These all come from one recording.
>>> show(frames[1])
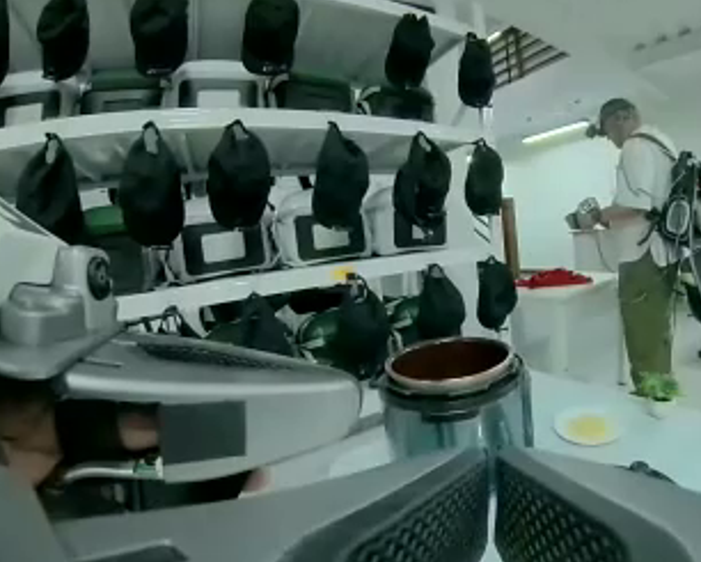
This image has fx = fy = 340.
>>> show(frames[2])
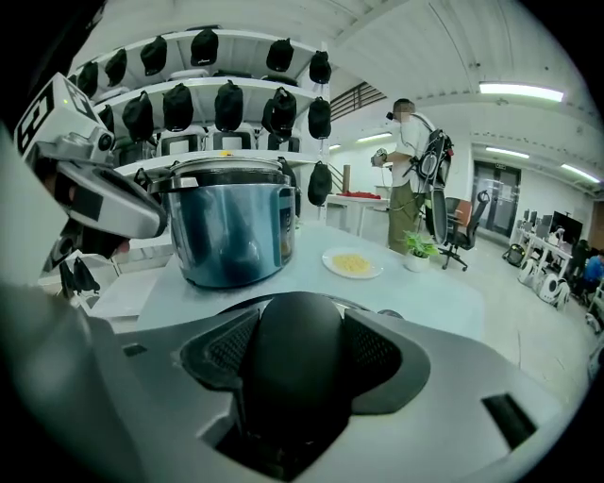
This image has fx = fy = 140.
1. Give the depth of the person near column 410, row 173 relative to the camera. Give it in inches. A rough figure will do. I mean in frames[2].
34 inches
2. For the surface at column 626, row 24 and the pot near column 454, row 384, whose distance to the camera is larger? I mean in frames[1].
The surface at column 626, row 24
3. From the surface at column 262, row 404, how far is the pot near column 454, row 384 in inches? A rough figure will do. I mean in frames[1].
16 inches
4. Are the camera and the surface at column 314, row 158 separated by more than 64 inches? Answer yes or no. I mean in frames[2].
No
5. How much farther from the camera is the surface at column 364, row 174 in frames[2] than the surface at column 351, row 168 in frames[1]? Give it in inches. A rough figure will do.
123 inches
